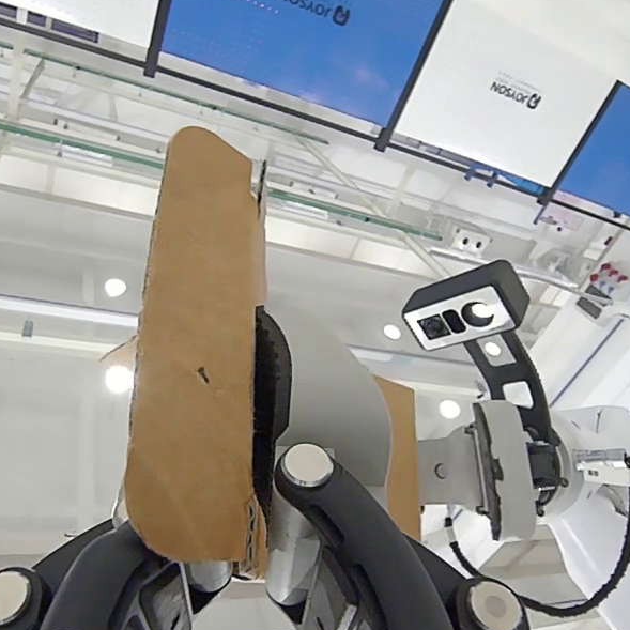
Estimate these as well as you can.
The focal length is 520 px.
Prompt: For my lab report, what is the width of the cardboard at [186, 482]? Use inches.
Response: 0.8

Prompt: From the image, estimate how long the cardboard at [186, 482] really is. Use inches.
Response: 3.2

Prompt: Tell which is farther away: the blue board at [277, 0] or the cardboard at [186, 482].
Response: blue board

